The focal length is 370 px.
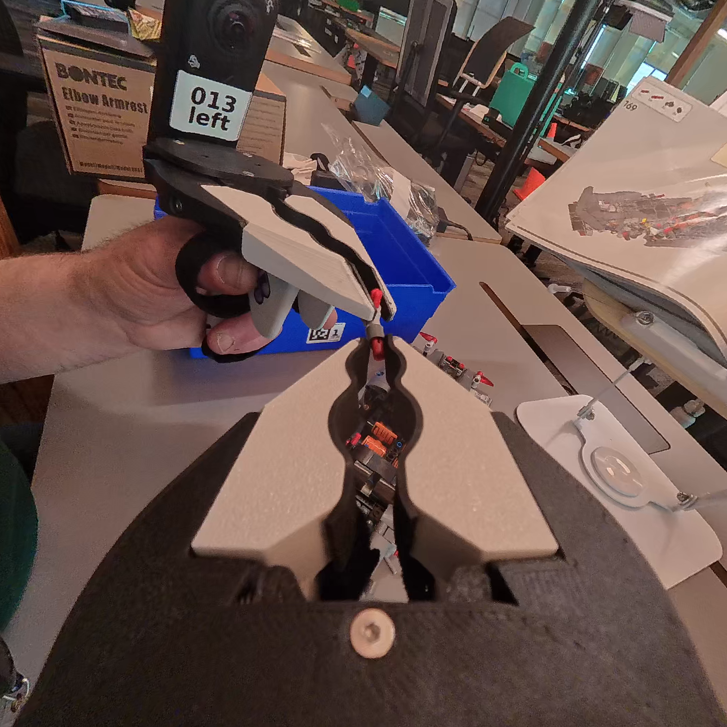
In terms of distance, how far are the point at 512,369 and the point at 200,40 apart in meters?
0.470

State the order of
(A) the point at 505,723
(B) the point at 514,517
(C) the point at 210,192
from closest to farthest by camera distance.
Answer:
(A) the point at 505,723, (B) the point at 514,517, (C) the point at 210,192

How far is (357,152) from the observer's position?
1.890 ft

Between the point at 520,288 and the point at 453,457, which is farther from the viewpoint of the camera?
the point at 520,288

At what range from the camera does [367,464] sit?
300mm

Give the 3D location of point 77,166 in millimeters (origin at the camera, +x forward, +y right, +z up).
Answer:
(525, -380, 263)

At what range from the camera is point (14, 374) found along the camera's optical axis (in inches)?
10.17

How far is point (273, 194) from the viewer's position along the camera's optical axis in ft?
0.690

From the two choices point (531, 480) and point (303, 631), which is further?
point (531, 480)

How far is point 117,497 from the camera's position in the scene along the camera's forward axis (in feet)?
0.901

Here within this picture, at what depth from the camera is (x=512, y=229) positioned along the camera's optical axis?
1.291 feet

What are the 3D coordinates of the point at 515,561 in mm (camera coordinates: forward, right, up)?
(60, 26, -33)

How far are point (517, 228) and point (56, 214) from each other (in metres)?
0.927

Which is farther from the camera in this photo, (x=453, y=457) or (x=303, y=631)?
(x=453, y=457)

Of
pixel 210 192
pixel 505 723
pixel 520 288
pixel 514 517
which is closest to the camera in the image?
pixel 505 723

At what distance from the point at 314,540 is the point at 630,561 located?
5.4 cm

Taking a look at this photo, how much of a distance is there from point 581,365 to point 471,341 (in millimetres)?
197

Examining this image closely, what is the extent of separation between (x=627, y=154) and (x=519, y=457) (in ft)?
1.427

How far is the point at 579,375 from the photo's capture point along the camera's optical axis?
557 mm

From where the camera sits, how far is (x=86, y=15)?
1.499 feet

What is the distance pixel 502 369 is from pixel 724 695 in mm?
364

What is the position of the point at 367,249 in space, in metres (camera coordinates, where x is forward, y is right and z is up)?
(0.578, 0.009, 0.173)

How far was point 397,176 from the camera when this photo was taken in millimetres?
616
